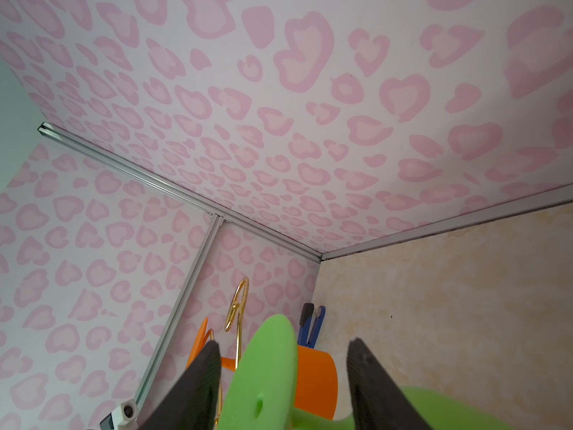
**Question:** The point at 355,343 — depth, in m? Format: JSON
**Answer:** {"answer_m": 0.089}

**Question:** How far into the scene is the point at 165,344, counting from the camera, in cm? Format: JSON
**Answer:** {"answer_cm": 67.4}

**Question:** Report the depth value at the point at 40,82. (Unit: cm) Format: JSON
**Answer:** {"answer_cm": 53.8}

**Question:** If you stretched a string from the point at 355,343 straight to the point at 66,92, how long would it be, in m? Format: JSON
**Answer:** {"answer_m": 0.764}

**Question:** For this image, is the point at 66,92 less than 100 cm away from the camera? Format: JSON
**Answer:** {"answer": true}

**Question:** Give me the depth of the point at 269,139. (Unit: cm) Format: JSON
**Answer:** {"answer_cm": 46.1}

